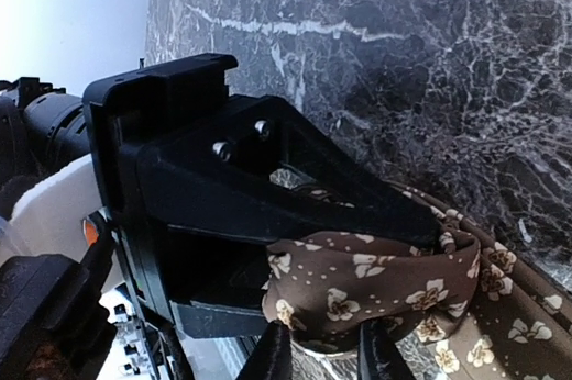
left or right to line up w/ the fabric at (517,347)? right
